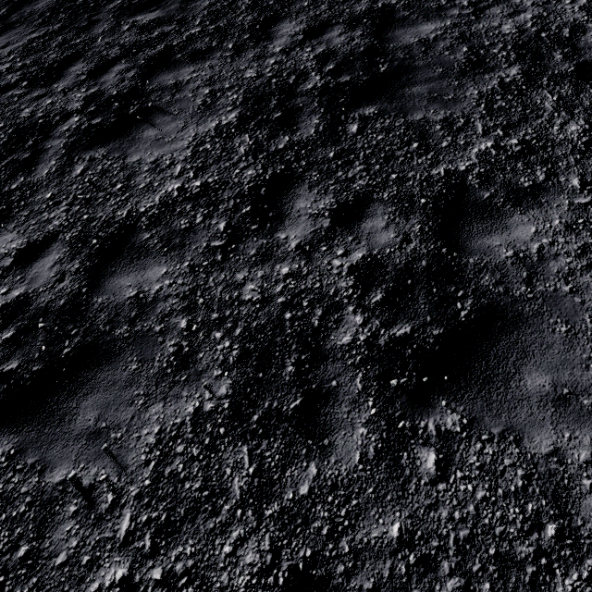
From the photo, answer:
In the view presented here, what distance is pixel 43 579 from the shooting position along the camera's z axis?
7.78ft

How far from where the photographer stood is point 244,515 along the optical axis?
94.5 inches

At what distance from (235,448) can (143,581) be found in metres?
1.13

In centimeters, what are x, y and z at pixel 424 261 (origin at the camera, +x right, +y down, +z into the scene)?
(138, -37, 320)

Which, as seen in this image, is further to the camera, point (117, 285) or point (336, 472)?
point (117, 285)

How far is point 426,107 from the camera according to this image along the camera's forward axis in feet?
13.8

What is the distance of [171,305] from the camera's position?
330cm

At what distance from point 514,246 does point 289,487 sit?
10.7 feet

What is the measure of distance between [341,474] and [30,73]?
896 centimetres

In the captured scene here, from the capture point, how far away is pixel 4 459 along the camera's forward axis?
280cm

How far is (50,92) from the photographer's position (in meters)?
5.55

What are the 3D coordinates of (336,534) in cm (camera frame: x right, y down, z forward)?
(31, 184, 229)

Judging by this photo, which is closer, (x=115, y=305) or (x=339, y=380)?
(x=339, y=380)

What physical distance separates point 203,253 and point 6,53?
7641 millimetres

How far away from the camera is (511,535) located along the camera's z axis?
2.17m

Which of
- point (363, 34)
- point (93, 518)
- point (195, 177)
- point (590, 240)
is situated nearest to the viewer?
point (93, 518)

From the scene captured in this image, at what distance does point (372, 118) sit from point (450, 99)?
1148 mm

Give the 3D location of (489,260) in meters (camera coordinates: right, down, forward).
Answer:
(2.04, -0.37, 3.12)

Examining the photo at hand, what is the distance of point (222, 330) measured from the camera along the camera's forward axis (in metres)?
3.11

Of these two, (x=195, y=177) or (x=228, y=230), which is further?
(x=195, y=177)

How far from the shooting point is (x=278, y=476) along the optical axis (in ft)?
8.17

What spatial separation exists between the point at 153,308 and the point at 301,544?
8.63 feet

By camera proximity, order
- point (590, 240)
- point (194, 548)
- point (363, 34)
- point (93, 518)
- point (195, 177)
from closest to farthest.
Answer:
point (194, 548), point (93, 518), point (590, 240), point (195, 177), point (363, 34)
